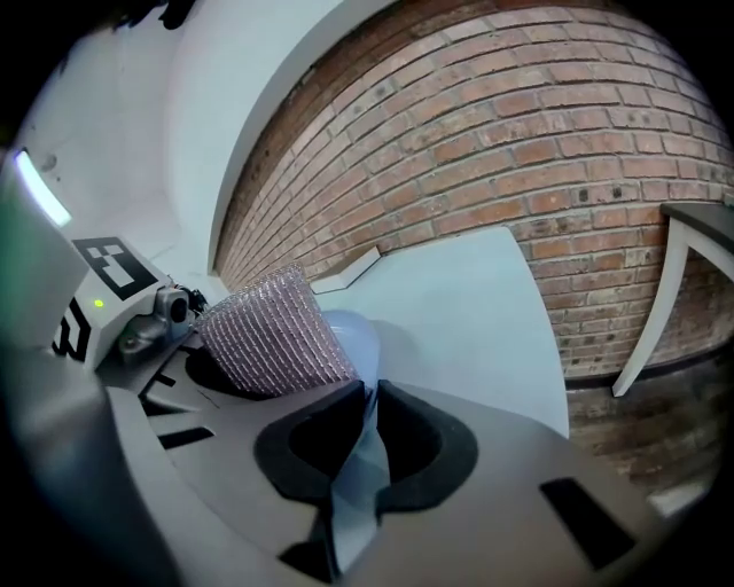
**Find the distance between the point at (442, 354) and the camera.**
about 0.152 metres

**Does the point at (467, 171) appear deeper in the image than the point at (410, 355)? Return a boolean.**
true

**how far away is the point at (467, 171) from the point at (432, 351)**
about 0.448 metres

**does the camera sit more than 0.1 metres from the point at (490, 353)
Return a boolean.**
true

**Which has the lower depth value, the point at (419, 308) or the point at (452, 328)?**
the point at (452, 328)

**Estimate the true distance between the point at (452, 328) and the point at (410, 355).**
about 0.055 metres

